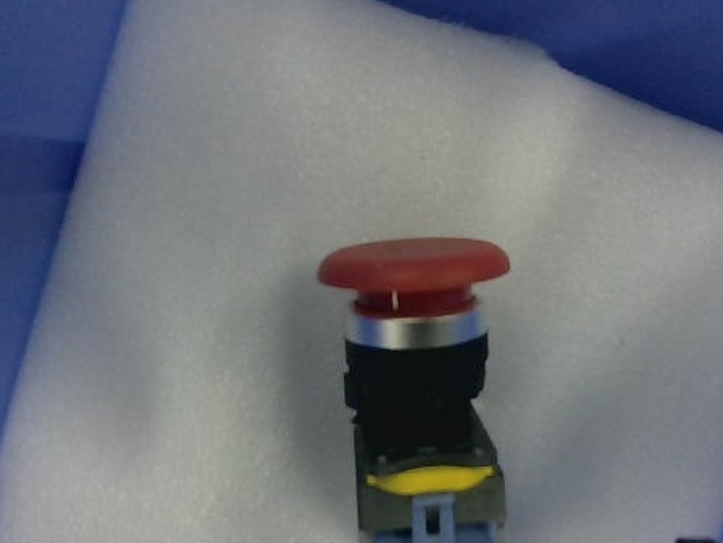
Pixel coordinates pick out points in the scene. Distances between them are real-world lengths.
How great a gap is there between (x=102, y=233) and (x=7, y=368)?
37mm

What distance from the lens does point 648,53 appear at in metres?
0.159

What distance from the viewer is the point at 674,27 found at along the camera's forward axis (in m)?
0.150

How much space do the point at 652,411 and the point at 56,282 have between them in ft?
0.477

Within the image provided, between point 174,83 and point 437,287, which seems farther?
point 174,83

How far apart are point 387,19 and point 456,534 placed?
111mm

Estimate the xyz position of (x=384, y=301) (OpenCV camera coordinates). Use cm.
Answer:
(0.5, 0.6, 14.9)

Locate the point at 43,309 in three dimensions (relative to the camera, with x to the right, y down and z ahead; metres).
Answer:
(-0.073, 0.009, 0.174)

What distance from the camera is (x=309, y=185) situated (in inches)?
6.75

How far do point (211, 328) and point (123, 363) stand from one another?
0.022m

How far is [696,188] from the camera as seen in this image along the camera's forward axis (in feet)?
0.563

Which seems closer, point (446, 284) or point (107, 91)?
point (446, 284)

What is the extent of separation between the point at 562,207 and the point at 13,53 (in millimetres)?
117

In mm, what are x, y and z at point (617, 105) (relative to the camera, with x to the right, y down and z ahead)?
(59, -38, 169)

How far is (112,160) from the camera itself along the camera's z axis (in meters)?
0.169

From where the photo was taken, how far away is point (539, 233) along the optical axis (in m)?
0.173

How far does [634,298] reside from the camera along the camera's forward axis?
0.576ft

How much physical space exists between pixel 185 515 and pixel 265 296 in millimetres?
58

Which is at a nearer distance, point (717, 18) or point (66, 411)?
point (717, 18)

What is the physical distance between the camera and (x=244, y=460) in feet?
0.591

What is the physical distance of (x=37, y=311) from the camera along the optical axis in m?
0.173
